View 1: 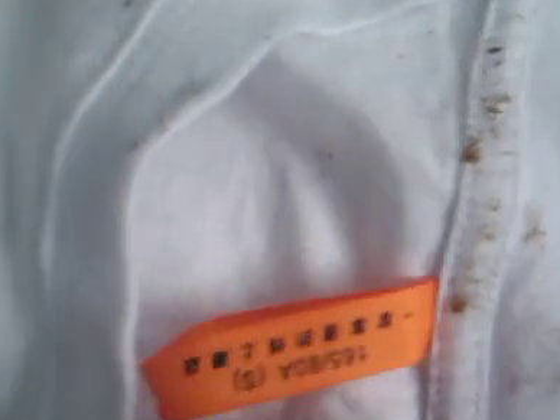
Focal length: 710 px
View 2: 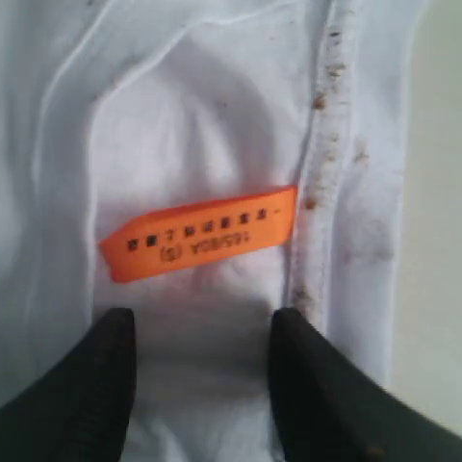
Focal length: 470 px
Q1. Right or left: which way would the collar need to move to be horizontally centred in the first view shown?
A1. Left.

